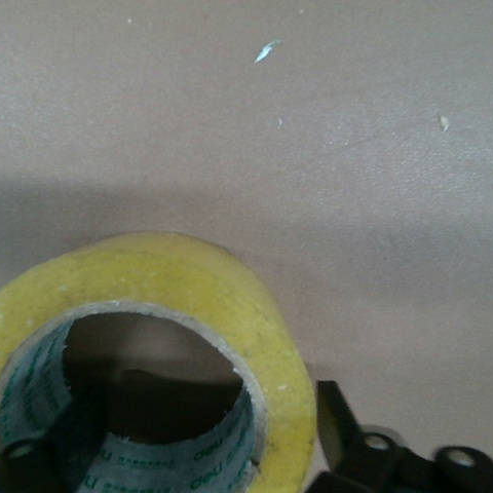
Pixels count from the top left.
To get my fingers lined up with the tape, which way and how far do I move sideways? Report lengths in mm. A rough figure will do.
Left 56 millimeters.
Find the gripper-frame vertical offset from the pointing axis to the tape. Report lengths in mm. A rough figure will do.
Up 26 millimeters.
